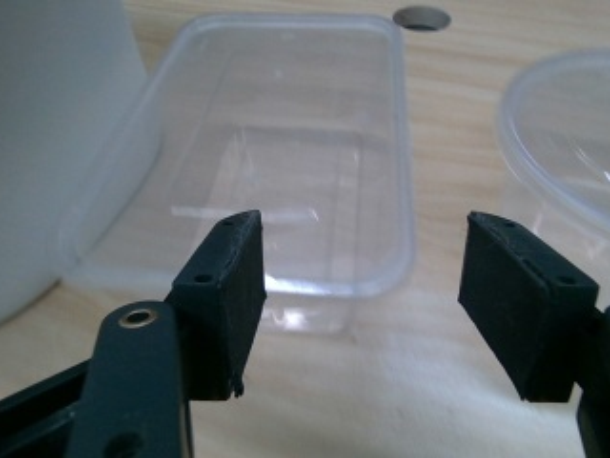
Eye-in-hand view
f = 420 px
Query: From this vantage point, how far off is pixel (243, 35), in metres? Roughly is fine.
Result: About 0.34 metres.
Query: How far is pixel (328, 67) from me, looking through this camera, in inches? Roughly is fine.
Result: About 12 inches.
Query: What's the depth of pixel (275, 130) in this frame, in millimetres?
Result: About 264 millimetres.
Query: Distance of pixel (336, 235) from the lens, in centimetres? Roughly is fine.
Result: About 21 centimetres.
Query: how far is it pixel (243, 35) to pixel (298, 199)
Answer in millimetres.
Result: About 191 millimetres.
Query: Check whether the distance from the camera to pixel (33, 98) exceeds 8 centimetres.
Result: Yep.
